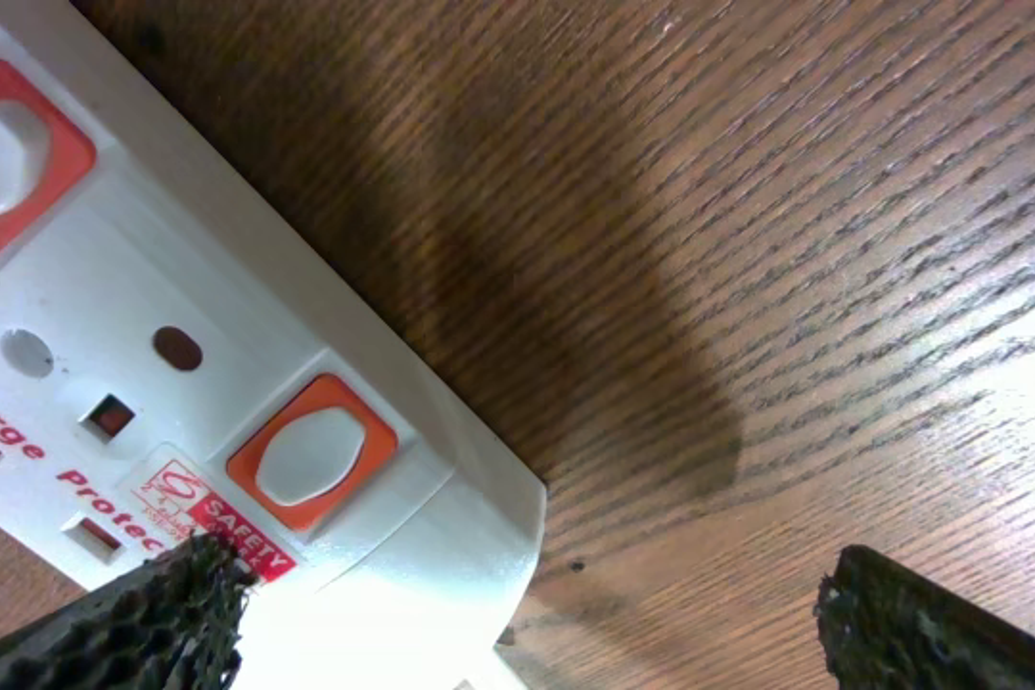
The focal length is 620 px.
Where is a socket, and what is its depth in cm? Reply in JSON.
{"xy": [160, 305], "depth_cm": 8.3}
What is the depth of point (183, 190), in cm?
8.2
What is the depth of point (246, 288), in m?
0.084
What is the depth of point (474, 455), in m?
0.101
